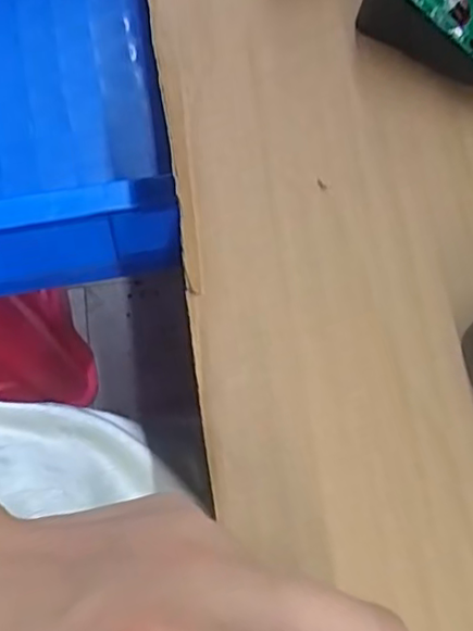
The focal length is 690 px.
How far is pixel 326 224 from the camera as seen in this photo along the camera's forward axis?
0.268 metres

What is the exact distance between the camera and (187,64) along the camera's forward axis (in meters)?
0.283

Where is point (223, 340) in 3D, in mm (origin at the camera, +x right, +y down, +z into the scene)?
(-5, 9, 249)

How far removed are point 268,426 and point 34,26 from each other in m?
0.506

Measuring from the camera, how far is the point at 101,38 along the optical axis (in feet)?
1.987

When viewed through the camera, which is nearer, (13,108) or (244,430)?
(244,430)

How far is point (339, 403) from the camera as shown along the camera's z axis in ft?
0.802

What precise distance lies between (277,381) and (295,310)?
2.9 centimetres

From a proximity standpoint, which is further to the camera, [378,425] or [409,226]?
[409,226]

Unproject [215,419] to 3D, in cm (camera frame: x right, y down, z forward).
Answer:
(-0.7, 3.7, 23.9)

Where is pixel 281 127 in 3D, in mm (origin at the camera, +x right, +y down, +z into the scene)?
(18, -77, 283)

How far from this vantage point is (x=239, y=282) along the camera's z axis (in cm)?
25.8

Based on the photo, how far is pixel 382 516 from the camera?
0.234 m

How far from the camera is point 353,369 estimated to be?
250 mm

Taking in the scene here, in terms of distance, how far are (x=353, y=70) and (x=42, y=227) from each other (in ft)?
0.711

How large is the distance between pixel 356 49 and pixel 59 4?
0.413 metres

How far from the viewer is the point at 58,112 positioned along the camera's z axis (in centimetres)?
57.7

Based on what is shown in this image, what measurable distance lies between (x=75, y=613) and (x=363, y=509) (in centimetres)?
12.6

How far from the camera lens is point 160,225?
1.498 ft

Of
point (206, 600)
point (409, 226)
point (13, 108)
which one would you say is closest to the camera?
point (206, 600)

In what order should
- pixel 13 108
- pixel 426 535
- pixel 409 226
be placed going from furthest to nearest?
pixel 13 108
pixel 409 226
pixel 426 535

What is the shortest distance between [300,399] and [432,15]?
0.157 metres
